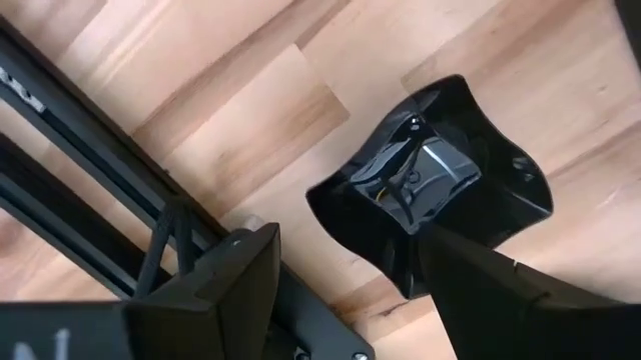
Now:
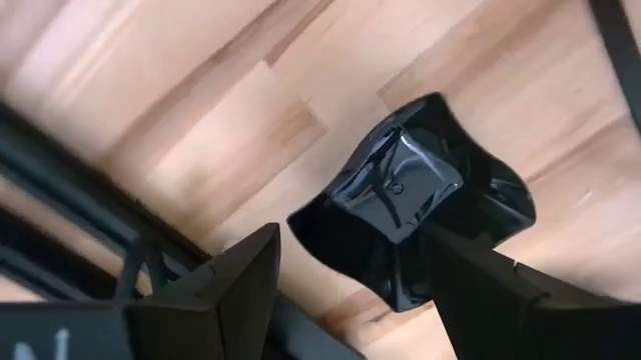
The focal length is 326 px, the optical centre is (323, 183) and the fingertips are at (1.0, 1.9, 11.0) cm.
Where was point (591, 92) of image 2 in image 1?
[615, 89]
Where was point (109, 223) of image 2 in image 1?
[140, 189]
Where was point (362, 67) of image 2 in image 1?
[386, 55]
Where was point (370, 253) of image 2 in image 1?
[384, 242]
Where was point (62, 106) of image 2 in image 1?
[106, 79]
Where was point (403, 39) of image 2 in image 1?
[426, 29]
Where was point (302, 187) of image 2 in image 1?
[323, 169]
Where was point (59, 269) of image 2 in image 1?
[93, 237]
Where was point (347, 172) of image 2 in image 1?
[365, 156]
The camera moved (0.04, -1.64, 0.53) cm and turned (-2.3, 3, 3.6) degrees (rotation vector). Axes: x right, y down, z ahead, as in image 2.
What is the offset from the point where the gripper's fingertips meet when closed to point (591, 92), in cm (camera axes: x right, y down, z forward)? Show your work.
In image 1: (615, 89)
Lens distortion: small
Corrected for the turn = (615, 89) rotated by (2.3, -3, -3.6) degrees = (583, 62)
Parallax in y = 62 − 92 = -30 px
Pixels from centre = 62 − 183 = -121 px
Depth = (focal length × move down − pixels from centre × move ahead) / parallax = (326 × (-1.64) − (-121) × 0.53) / (-30) = (-534.64 − (-64.13)) / (-30) = -470.51 / (-30) = 15.7 cm
Right of the camera ≈ 13.1 cm
Down from the camera ≈ -4.5 cm
Offset = (right, down, depth) − fingertips = (13.1, -4.5, 15.7) − (1.0, 1.9, 11.0) = (12.1, -6.4, 4.7) cm
Would the fingertips close on that exact spot? no
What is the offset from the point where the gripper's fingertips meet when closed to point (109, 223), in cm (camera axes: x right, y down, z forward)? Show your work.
In image 1: (140, 189)
Lens distortion: small
Corrected for the turn = (140, 189) rotated by (2.3, -3, -3.6) degrees = (117, 188)
Parallax in y = 188 − 223 = -35 px
Pixels from centre = 188 − 183 = 5 px
Depth = (focal length × move down − pixels from centre × move ahead) / parallax = (326 × (-1.64) − 5 × 0.53) / (-35) = (-534.64 − 2.65) / (-35) = -537.29 / (-35) = 15.4 cm
Right of the camera = (x − centre x) × depth / focal length = (109 − 323) × 15.4 / 326 = -10.1 cm
Down from the camera = (y − centre y) × depth / focal length = (223 − 183) × 15.4 / 326 = 1.9 cm
Offset = (right, down, depth) − fingertips = (-10.1, 1.9, 15.4) − (1.0, 1.9, 11.0) = (-11.1, 0.0, 4.4) cm
Would the fingertips close on that exact spot? no
